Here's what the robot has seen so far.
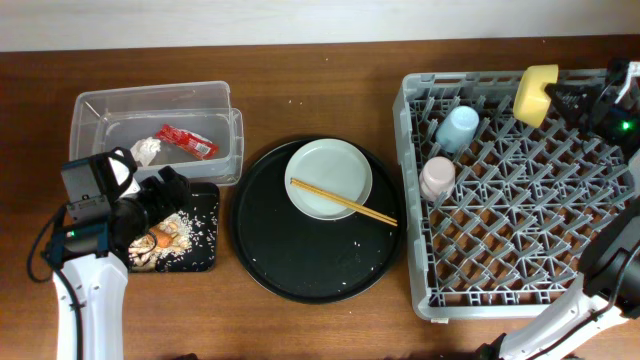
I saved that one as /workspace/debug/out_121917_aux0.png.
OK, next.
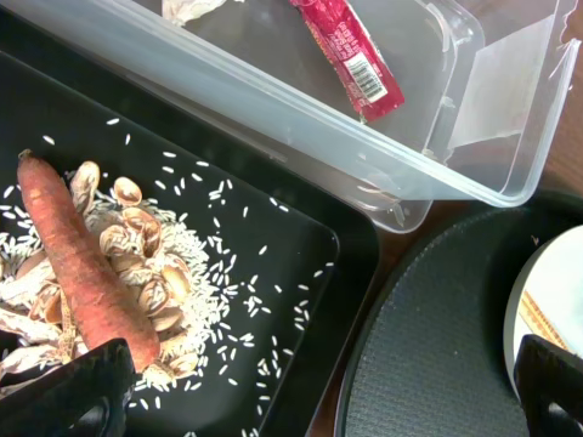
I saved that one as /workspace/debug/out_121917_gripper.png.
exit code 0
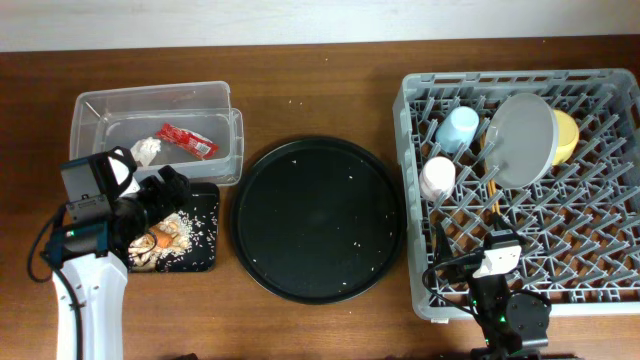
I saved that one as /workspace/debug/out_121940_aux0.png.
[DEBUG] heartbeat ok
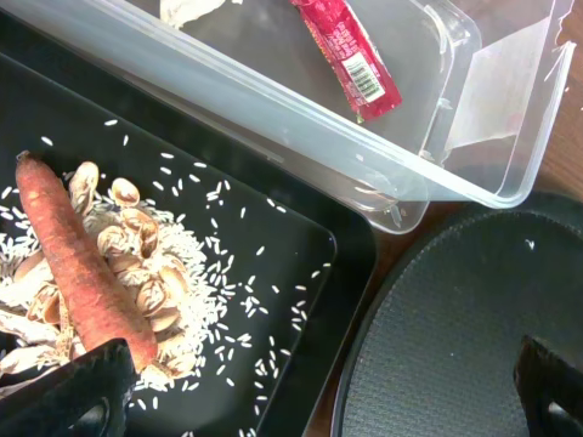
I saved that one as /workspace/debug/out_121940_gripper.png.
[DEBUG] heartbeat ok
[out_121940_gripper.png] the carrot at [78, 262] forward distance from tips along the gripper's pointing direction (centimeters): 9.4
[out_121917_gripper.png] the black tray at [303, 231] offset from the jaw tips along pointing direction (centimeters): 16.2
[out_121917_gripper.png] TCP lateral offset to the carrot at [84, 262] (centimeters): left 12.0
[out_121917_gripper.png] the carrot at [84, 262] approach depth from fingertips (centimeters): 9.4
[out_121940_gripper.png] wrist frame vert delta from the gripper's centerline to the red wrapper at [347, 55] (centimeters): up 5.5
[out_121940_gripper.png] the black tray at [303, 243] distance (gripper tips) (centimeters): 17.1
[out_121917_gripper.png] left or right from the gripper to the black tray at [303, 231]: left
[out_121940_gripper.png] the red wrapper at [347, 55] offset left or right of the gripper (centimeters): right 1.4
